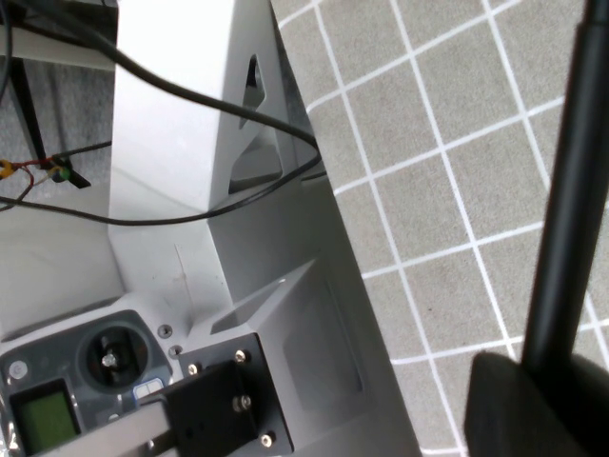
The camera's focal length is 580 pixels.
The picture puts the spot at (509, 41) at a depth of 289 mm.
Seen from the camera, the spot at (461, 202) lies further off than the spot at (579, 381) by about 201 mm.
The scene depth at the spot at (447, 61) is 304 mm.
In this photo, of the spot at (483, 53) and the spot at (593, 393), the more distant one is the spot at (483, 53).
The scene depth at the spot at (376, 28) is 325 mm.
The segment joining the spot at (447, 61) and the spot at (461, 202) has a length of 74 mm.
